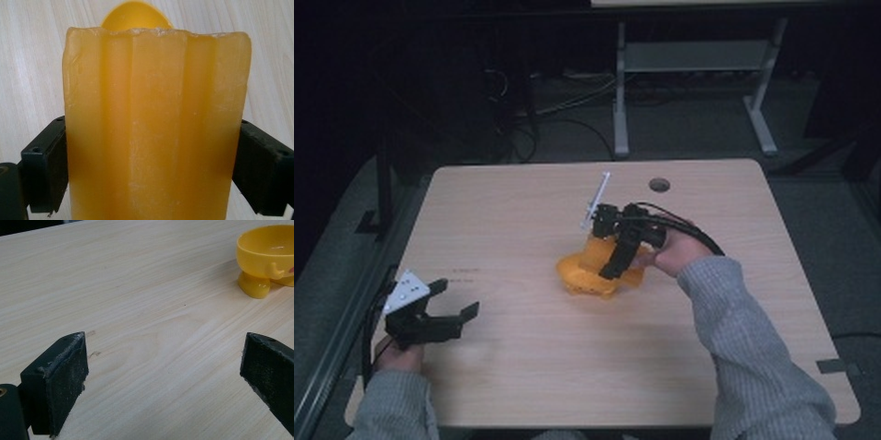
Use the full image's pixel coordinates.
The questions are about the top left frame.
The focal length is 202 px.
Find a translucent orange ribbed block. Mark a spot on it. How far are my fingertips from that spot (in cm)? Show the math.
Where the fingertips would meet: at (143, 122), depth ≈ 11.2 cm
Translucent orange ribbed block: at (156, 125), depth ≈ 7.1 cm
Ahead = object depth - fingertip depth = 7.1 - 11.2 = -4.1 cm
Right of the fingertips ≈ 0.1 cm
Down from the fingertips ≈ -0.1 cm
Straight-line distance = √(ahead² + right² + down²) = √((-4.1)² + 0.1² + (-0.1)²) = 4.1 cm
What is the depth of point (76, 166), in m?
0.08
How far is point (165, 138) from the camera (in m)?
0.07
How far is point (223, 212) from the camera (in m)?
0.08
